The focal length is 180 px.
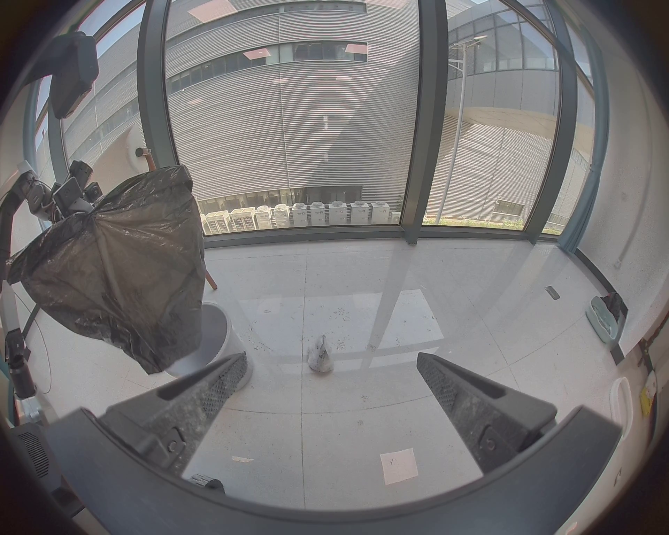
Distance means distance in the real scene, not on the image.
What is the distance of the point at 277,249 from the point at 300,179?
0.44m

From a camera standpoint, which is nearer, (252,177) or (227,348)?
(227,348)

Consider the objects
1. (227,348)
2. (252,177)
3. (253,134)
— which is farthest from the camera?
(252,177)

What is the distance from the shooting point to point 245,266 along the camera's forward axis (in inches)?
37.39

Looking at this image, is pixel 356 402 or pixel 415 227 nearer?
pixel 356 402

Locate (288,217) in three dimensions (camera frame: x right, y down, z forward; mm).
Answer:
(-289, -333, 1097)

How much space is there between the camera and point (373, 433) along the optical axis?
15.58 inches

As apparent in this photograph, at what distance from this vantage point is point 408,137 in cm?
84.5

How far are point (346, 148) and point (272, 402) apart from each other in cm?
118.8

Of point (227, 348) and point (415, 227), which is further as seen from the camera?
point (415, 227)

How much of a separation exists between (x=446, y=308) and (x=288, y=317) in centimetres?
69.4

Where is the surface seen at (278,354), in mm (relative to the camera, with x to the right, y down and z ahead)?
(-199, 301, 589)

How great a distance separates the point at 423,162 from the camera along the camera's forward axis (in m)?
0.81

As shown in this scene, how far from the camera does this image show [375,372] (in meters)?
0.54

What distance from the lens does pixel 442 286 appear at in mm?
823

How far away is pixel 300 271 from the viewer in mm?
918

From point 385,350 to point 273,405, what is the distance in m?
0.42

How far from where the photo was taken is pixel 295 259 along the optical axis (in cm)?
99.4

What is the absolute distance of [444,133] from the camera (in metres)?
0.80

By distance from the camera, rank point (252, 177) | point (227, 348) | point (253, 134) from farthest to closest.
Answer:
point (252, 177)
point (253, 134)
point (227, 348)

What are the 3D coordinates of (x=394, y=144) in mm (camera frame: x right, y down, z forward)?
(346, -715, 870)

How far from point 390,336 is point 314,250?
64.5 centimetres

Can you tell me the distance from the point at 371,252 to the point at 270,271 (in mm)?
577
